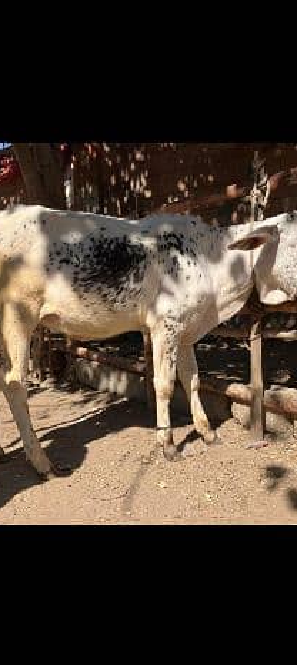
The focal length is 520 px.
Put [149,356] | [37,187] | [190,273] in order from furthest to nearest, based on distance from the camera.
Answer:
1. [37,187]
2. [149,356]
3. [190,273]

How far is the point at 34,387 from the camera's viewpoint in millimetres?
6703

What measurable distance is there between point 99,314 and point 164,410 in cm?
96

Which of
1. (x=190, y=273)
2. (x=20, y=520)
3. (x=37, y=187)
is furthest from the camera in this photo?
(x=37, y=187)

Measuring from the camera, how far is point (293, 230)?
13.4 feet

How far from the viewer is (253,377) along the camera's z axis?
4320 millimetres

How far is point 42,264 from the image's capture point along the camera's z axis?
3818 mm

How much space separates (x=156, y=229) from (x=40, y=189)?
252 centimetres

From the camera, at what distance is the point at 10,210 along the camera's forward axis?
155 inches

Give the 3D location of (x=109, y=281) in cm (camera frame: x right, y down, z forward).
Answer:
(-30, -38, 395)

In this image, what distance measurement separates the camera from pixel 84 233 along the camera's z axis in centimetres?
395

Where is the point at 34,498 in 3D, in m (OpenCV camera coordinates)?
(-0.82, 1.20, 3.78)

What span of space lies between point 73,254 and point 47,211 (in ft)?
1.31

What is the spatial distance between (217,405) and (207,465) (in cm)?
95

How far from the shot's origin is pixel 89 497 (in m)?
3.74

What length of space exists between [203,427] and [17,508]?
166 cm

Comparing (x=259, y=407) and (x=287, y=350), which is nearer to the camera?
(x=259, y=407)

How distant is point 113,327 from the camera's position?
13.7 feet

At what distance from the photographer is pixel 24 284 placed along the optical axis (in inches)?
151

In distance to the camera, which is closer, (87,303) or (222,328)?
(87,303)

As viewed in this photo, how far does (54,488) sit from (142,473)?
2.19ft

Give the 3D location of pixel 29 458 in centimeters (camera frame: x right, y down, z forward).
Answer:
(-94, 100, 414)
